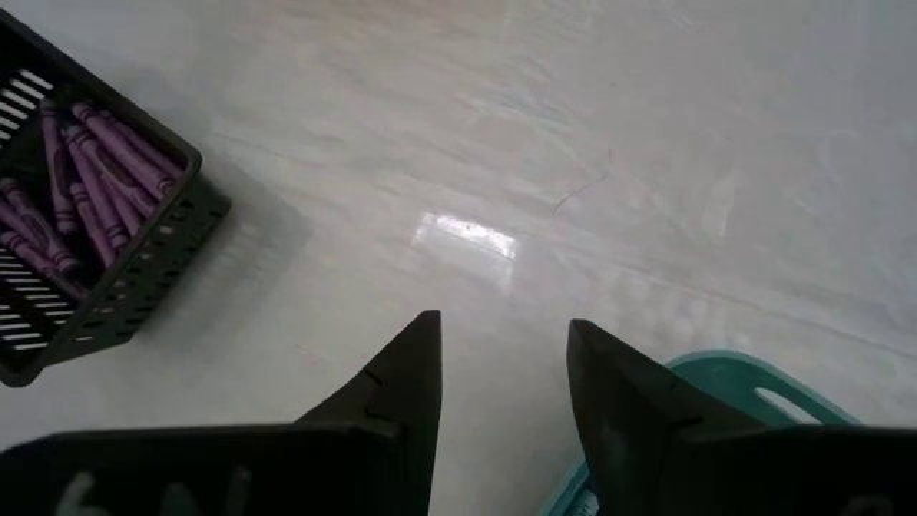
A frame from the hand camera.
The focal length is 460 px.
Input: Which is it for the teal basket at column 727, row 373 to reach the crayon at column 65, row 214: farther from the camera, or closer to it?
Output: farther
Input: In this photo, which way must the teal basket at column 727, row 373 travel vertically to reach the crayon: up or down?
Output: up
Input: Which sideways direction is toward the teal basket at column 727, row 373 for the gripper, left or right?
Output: right
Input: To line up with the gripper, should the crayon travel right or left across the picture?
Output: right
